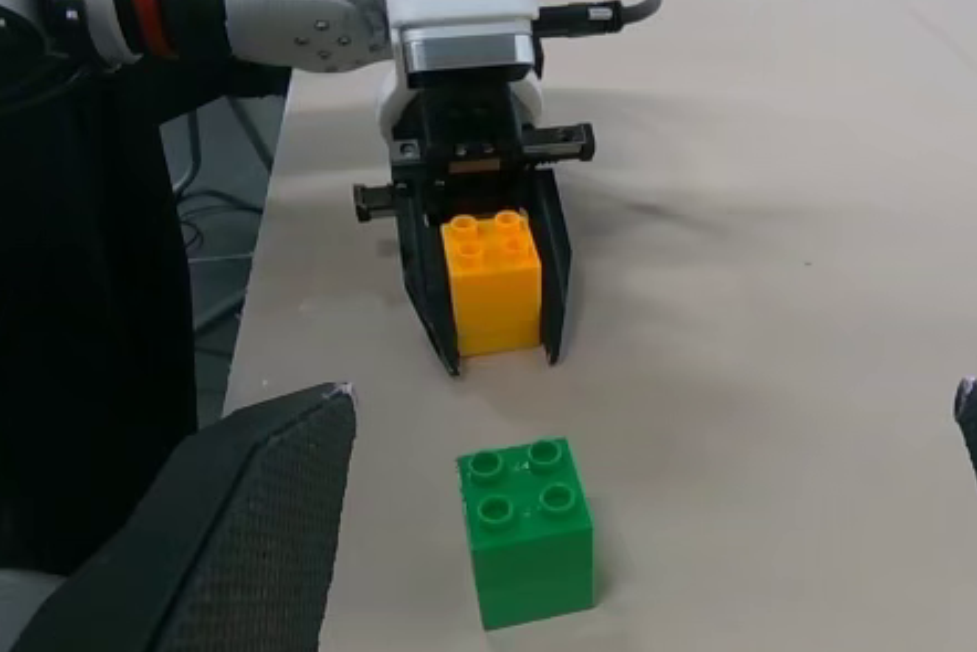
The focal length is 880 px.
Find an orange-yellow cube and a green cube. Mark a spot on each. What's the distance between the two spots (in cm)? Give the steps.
Orange-yellow cube: pixel (494, 266), depth ≈ 29.0 cm
Green cube: pixel (524, 498), depth ≈ 21.6 cm
Gap across the image ≈ 6.4 cm
Depth gap = 29.0 − 21.6 = 7.4 cm
Straight-line distance = √(gap across the image² + depth gap²) = √(6.4² + 7.4²) = 9.8 cm
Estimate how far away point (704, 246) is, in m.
0.355
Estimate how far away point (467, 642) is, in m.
0.225
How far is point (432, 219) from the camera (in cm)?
32.0
